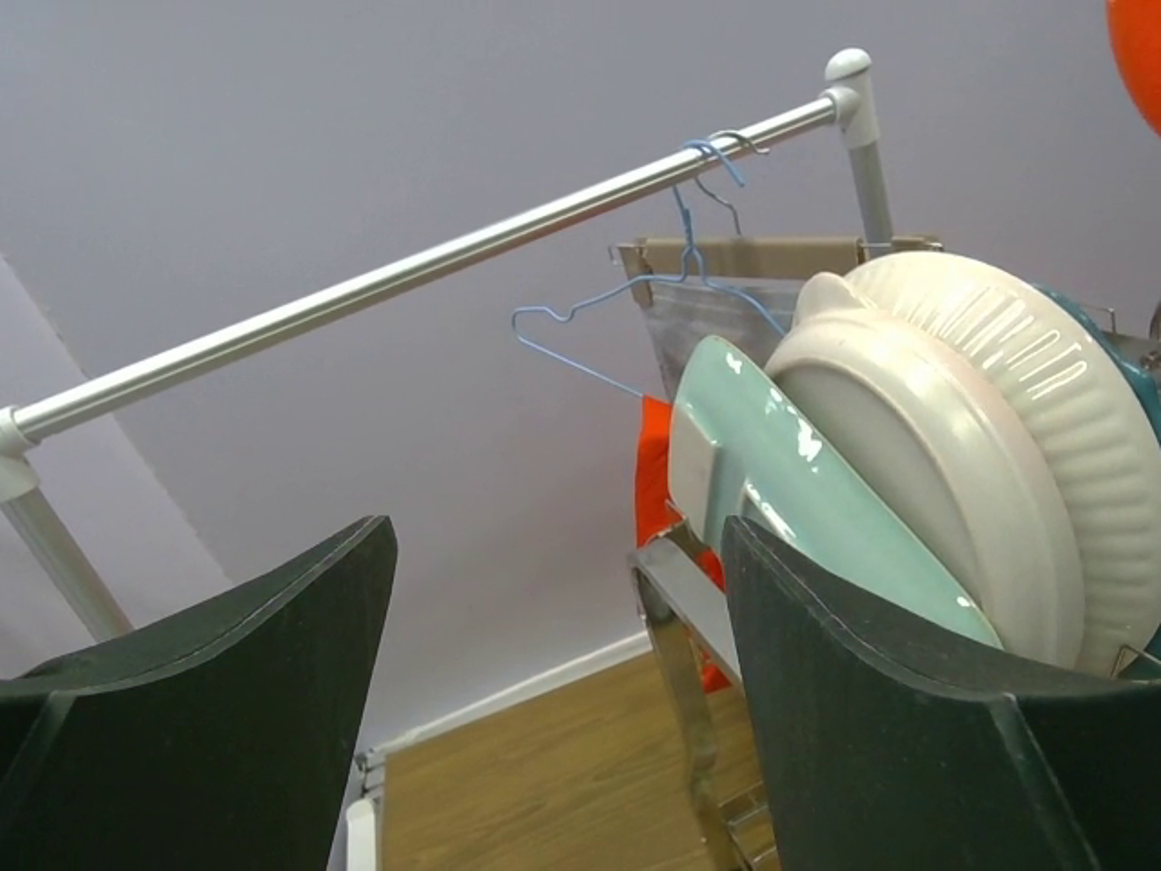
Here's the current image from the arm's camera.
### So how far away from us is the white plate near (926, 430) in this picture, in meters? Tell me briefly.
Roughly 0.244 meters from the viewpoint.

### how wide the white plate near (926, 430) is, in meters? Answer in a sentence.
It measures about 0.056 meters.

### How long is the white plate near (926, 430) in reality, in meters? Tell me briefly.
Probably 0.167 meters.

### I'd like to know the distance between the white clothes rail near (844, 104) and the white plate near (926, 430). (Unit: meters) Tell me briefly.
Roughly 0.347 meters in a straight line.

